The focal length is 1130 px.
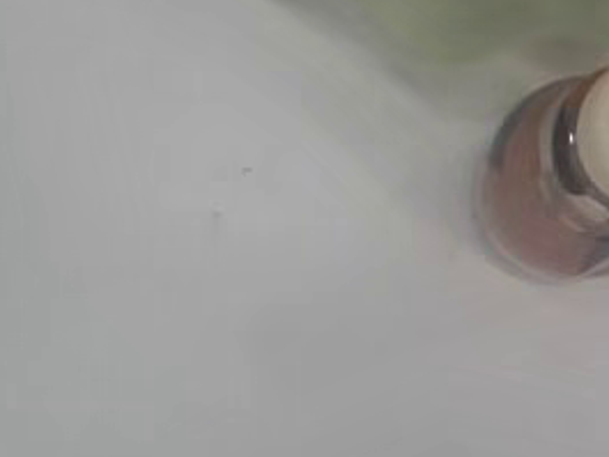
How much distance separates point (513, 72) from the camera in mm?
392

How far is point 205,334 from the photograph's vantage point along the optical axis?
1.288 feet

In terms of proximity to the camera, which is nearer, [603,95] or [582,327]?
[603,95]

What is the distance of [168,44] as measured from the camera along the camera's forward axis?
0.401m

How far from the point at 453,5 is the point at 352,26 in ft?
0.124

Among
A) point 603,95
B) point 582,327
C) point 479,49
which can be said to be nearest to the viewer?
point 603,95

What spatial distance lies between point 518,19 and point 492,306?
0.097 metres

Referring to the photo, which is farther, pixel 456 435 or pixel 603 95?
pixel 456 435

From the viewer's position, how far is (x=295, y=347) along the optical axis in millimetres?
390

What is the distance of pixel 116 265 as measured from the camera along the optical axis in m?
0.397

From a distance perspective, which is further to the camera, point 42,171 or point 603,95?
point 42,171

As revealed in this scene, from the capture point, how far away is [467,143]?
1.282 feet

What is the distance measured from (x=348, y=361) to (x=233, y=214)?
0.210 feet

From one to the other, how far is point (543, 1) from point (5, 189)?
0.628 ft

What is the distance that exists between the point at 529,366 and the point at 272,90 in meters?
0.130

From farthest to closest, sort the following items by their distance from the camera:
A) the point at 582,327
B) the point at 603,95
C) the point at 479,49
1. the point at 582,327
2. the point at 479,49
3. the point at 603,95

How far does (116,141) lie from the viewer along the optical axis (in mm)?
400

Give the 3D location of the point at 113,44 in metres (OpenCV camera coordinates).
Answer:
(-0.064, -0.062, 0.403)

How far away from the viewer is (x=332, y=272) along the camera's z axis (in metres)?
0.391

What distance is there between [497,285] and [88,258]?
0.140 metres

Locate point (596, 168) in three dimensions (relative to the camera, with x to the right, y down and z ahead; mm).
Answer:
(61, -13, 232)

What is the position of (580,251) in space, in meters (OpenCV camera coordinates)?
(0.072, 0.006, 0.292)

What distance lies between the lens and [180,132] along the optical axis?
0.399 metres
